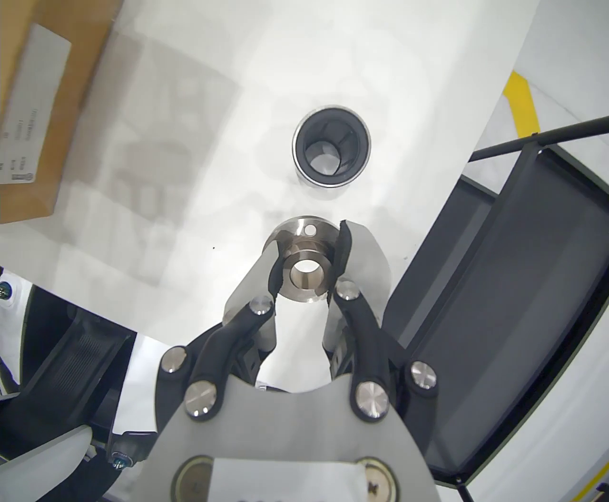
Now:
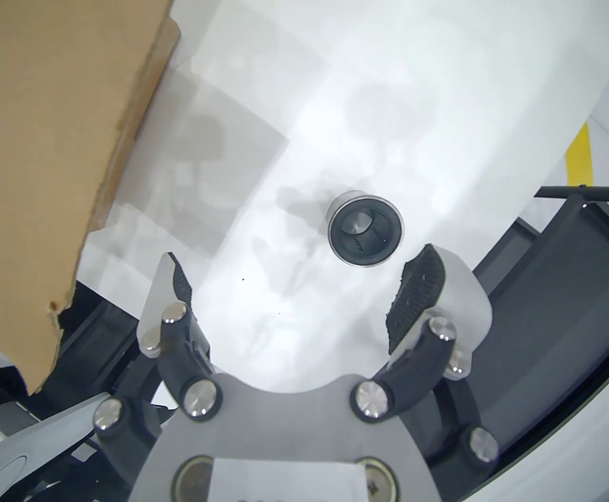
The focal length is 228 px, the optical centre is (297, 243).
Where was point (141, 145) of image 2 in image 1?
[87, 114]
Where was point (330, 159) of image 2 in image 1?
[288, 102]
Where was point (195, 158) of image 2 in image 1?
[146, 119]
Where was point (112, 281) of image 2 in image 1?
[67, 275]
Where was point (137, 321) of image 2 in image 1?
[110, 342]
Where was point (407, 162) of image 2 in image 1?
[363, 96]
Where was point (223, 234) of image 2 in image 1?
[186, 199]
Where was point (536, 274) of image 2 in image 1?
[505, 222]
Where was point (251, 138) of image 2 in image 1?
[203, 89]
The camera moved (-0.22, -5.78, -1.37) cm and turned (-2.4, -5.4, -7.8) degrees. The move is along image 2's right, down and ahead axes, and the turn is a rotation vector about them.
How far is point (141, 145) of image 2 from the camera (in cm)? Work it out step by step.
Same point in image 1: (87, 114)
Lens distortion: too large to triangulate
Estimated depth ≈ 23.3 cm
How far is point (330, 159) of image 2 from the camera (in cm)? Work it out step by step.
Same point in image 1: (288, 102)
Lens distortion: small
Corrected for the turn = (288, 102) rotated by (2.4, 5.4, 7.8) degrees = (330, 89)
Shift in y = 89 - 159 = -70 px
Pixels from centre = 89 - 243 = -154 px
Depth = (focal length · move down - pixels from centre · move ahead) / shift = (228 · (-5.78) - (-154) · (-1.37)) / (-70) = (-1317.84 - 210.98) / (-70) = -1528.82 / (-70) = 21.8 cm
